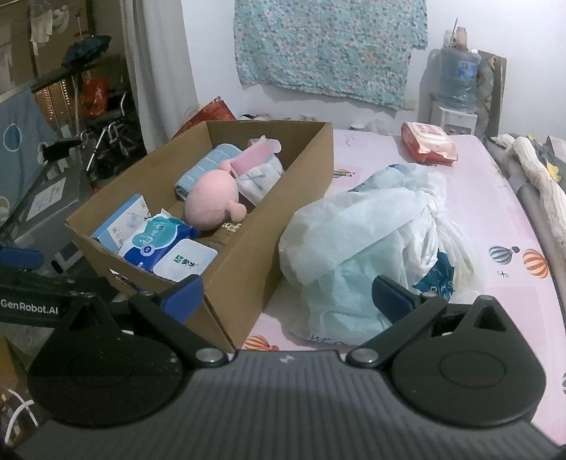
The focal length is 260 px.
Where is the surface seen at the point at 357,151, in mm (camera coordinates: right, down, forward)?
(168, -157, 609)

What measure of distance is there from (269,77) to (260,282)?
6.031 ft

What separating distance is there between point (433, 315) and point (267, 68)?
1.970 metres

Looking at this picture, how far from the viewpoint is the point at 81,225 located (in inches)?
12.29

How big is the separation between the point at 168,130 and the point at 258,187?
4.454 feet

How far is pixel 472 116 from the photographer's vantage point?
1.281m

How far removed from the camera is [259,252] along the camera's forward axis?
247 mm

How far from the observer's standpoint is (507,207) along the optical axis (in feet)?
1.231

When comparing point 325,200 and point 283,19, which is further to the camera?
point 283,19

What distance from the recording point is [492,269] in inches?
11.01

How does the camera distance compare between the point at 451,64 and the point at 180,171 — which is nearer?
the point at 180,171

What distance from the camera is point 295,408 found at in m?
0.041

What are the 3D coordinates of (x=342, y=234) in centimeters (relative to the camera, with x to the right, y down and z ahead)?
(4.7, 1.4, 22.2)

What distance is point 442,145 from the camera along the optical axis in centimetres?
51.4

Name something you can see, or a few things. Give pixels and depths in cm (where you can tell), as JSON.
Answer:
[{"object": "mattress", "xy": [495, 219], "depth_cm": 35.6}, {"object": "red wipes pack", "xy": [428, 143], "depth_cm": 51.9}, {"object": "rolled cream blanket", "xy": [541, 177]}]

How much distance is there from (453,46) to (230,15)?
60.67 inches

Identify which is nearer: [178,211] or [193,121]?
[178,211]

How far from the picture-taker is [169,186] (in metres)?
0.474
